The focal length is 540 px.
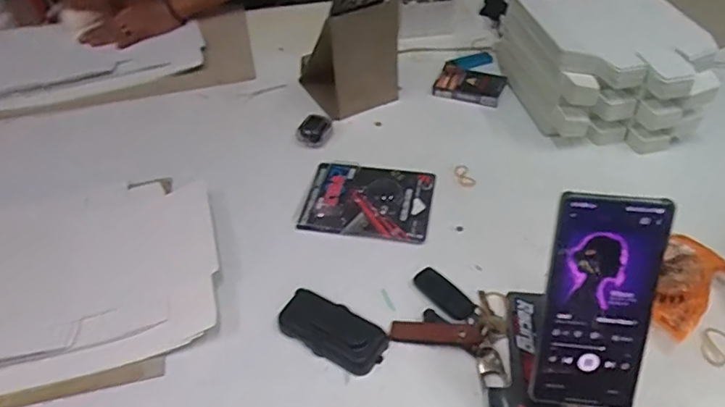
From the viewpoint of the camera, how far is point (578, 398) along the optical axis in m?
0.410

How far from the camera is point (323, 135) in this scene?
736 millimetres

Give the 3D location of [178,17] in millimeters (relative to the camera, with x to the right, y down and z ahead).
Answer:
(-326, -331, 955)

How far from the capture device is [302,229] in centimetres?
62.8

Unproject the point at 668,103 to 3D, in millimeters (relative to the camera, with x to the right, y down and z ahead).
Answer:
(367, -121, 648)

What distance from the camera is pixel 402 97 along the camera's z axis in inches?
31.43

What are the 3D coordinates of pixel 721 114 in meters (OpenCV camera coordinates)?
(0.550, -0.136, 0.826)

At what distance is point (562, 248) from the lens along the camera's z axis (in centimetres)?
38.1

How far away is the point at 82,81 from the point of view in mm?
925

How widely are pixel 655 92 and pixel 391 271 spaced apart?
1.249 ft

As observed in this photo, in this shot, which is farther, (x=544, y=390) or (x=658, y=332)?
(x=658, y=332)

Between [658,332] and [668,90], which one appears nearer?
[658,332]

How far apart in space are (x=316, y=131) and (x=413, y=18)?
316 mm

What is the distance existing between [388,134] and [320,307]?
1.052 feet

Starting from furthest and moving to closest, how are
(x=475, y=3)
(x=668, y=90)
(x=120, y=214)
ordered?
(x=475, y=3)
(x=120, y=214)
(x=668, y=90)

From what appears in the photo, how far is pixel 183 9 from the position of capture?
37.52 inches

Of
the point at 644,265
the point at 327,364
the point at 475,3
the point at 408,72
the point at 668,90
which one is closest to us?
the point at 644,265

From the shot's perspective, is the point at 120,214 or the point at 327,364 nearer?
the point at 327,364

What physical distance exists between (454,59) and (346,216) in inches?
14.77

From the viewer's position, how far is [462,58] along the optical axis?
866mm

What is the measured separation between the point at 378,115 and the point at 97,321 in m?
0.446

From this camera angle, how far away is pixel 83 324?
1.797 ft

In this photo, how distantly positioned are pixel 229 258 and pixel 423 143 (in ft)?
1.094
